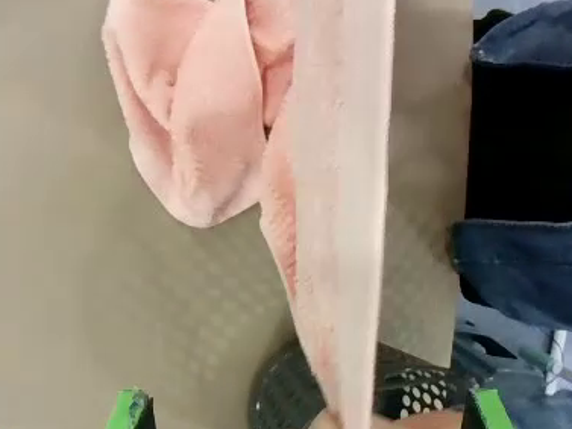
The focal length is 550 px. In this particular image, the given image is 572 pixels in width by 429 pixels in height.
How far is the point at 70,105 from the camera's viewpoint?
53.8 cm

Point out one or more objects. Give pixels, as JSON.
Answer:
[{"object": "towel", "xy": [342, 144]}]

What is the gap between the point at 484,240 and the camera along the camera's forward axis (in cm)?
61.4

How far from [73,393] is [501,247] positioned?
1.685ft

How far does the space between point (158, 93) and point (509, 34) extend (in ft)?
1.327

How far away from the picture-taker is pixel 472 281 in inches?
26.18

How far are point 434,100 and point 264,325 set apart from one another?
1.147 feet

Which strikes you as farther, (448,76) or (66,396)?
(448,76)

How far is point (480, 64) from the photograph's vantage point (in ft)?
2.170

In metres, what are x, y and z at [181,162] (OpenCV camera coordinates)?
(-0.103, -0.051, 0.533)

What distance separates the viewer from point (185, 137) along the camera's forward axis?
522mm

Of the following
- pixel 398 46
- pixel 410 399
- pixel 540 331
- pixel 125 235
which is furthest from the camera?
pixel 540 331

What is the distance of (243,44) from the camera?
52.3cm

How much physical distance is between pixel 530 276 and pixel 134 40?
18.99 inches

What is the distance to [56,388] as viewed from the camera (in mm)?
560

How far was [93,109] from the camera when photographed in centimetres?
54.6

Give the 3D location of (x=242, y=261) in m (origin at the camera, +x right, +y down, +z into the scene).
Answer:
(-0.049, 0.053, 0.614)

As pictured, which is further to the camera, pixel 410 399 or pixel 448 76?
pixel 448 76
